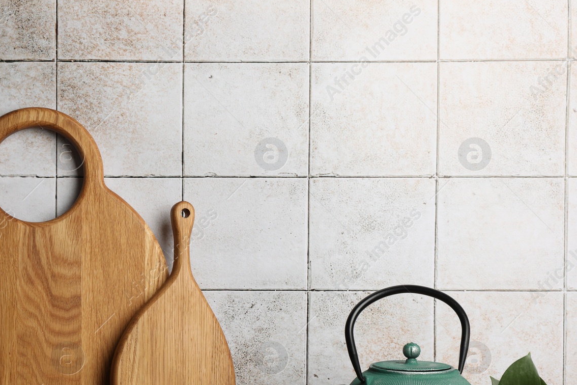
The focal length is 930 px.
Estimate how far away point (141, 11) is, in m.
1.07
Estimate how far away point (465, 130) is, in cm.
107.6
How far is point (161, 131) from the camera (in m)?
1.08
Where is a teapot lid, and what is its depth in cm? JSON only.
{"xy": [411, 362], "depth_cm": 93.8}
